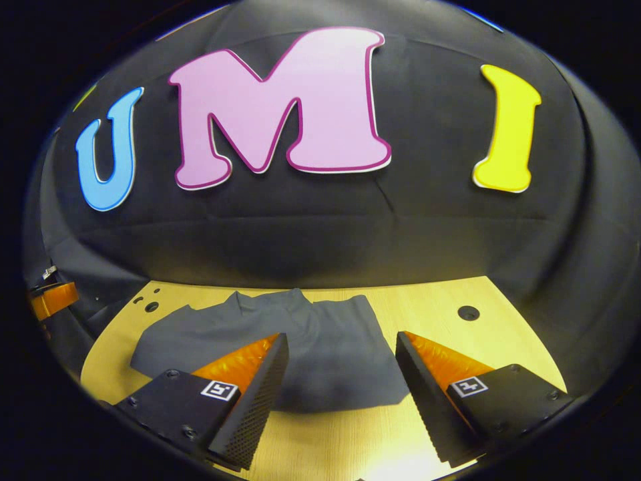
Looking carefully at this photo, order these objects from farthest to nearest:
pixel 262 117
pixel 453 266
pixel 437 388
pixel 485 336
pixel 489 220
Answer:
1. pixel 453 266
2. pixel 489 220
3. pixel 485 336
4. pixel 262 117
5. pixel 437 388

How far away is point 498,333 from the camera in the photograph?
27.9 cm

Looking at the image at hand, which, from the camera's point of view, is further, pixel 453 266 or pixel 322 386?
pixel 453 266

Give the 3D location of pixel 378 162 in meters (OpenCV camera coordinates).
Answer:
(0.082, -0.130, 0.286)

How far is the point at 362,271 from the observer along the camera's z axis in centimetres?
46.0

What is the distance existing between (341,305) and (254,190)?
0.32m

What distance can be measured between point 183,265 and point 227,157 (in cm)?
37.3

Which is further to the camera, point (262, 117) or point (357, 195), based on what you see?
point (357, 195)

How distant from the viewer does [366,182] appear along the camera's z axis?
12.24 inches

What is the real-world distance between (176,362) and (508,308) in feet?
2.41

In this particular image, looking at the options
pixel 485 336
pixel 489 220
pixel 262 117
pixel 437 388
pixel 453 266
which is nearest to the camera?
pixel 437 388

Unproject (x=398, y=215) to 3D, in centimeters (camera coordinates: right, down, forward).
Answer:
(13.4, -5.0, 34.9)

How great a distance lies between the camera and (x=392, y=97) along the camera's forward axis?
0.722 feet

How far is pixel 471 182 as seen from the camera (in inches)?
11.43

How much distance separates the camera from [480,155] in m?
0.26

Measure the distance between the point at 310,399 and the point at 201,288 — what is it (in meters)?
0.48

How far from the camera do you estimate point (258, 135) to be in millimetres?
267

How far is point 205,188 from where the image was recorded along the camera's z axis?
32.3 cm

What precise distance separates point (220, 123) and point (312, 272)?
38.1 cm

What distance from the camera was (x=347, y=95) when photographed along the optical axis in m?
0.23

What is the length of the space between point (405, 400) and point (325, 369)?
144mm

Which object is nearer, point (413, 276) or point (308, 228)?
point (308, 228)

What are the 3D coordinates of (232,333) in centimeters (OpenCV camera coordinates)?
(-18.5, 21.3, 37.7)
